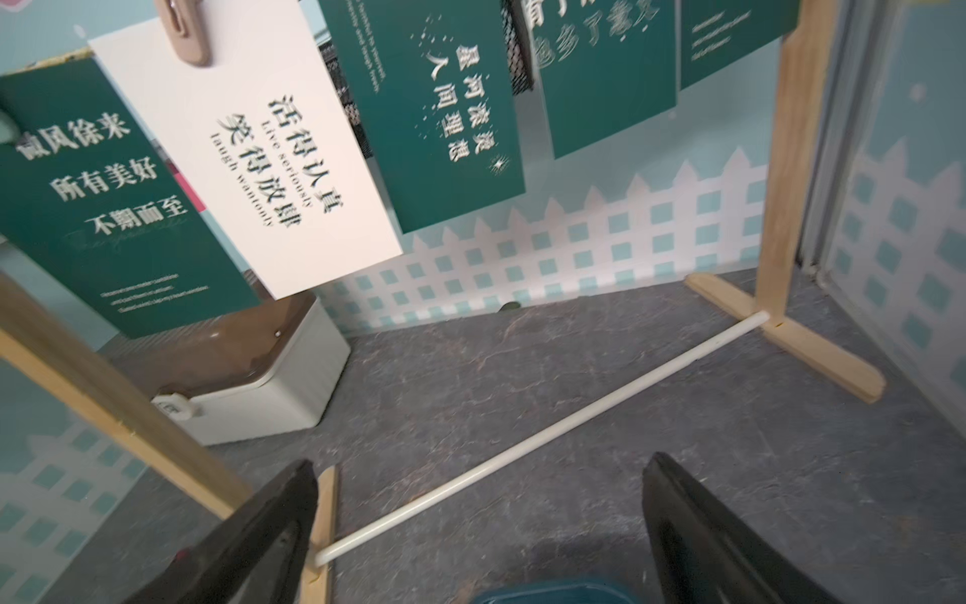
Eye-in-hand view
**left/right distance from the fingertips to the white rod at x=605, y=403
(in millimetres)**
Right by 153 millimetres

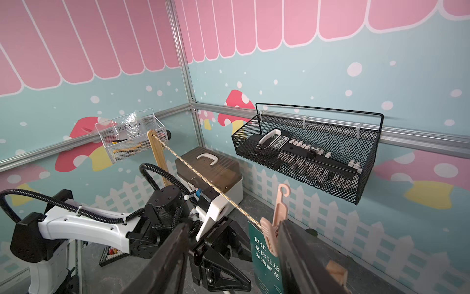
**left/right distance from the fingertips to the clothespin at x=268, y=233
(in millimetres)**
Right by 35 millimetres

